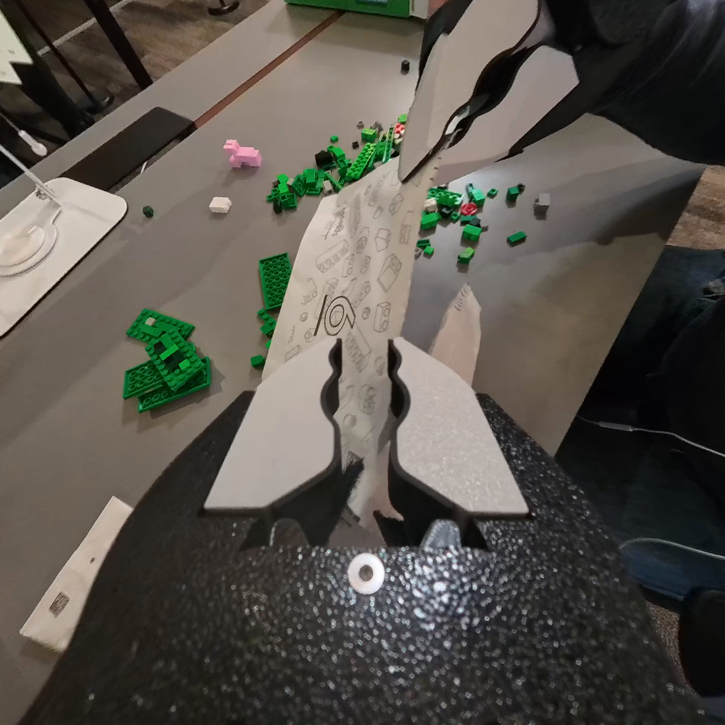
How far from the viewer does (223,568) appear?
5.0cm

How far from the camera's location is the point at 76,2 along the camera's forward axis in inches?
100.85

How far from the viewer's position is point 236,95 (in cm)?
46.5

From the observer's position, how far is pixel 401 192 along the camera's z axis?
0.528 ft

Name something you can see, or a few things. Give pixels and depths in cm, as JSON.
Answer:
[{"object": "paper bag", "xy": [355, 274], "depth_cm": 16.9}, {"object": "loose bricks", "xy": [451, 212], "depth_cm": 31.4}]

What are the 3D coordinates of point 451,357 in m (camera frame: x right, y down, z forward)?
(0.059, -0.003, 0.200)

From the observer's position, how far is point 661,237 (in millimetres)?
279

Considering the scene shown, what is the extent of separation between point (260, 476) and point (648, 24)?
24.9cm

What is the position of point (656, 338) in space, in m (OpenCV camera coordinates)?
(0.355, -0.029, 0.367)

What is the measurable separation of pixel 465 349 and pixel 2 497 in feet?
1.287

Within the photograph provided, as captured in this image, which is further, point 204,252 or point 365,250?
point 204,252

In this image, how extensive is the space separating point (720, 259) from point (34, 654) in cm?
76.5

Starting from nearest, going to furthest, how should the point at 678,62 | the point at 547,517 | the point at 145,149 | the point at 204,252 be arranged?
the point at 547,517 < the point at 678,62 < the point at 204,252 < the point at 145,149

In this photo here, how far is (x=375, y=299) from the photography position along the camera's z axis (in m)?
0.151

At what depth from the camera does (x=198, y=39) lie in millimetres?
2172

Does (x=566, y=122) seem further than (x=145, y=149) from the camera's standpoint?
No

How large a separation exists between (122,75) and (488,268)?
315.2cm

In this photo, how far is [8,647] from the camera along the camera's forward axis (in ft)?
0.689
